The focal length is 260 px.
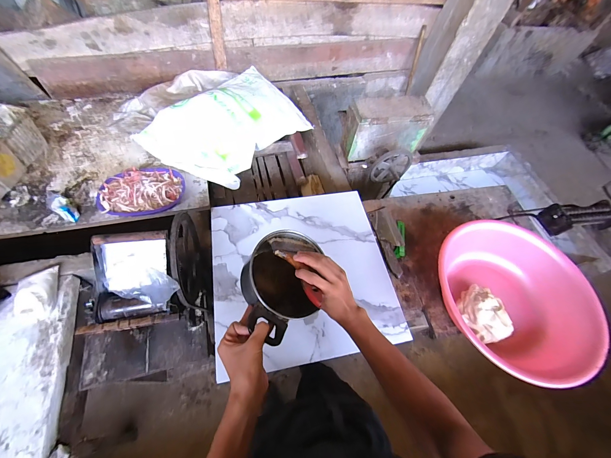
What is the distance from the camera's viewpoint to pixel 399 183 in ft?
6.947

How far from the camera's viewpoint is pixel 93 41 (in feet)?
3.979

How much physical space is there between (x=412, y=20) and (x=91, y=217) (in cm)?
204.9

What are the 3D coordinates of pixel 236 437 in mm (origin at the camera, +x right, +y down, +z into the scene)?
(-93, 278, 353)

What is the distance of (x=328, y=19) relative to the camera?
4.841 ft

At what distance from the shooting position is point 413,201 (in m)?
0.967

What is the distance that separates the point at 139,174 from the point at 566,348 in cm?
152.3

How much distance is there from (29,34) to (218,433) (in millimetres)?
1726

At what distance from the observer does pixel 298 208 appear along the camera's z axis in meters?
0.875

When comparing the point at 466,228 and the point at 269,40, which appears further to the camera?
the point at 269,40

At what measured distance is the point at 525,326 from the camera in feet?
2.636

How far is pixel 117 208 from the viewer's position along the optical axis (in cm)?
97.3

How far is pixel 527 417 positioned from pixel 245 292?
5.806 feet

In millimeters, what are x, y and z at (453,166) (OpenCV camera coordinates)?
(1220, -523, 2186)

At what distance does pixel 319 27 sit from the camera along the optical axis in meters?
1.495

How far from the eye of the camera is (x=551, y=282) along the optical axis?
76.2 cm

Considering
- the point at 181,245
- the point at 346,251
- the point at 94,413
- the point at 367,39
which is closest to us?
the point at 181,245

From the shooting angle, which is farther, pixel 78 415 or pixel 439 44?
pixel 439 44

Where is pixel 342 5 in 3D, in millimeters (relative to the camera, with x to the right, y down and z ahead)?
(201, -1216, 1434)

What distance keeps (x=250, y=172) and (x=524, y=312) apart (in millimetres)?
1282

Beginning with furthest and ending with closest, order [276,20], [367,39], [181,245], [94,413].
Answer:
[367,39], [276,20], [94,413], [181,245]

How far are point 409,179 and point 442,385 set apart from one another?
1448mm

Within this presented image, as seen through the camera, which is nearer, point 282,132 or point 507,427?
point 282,132
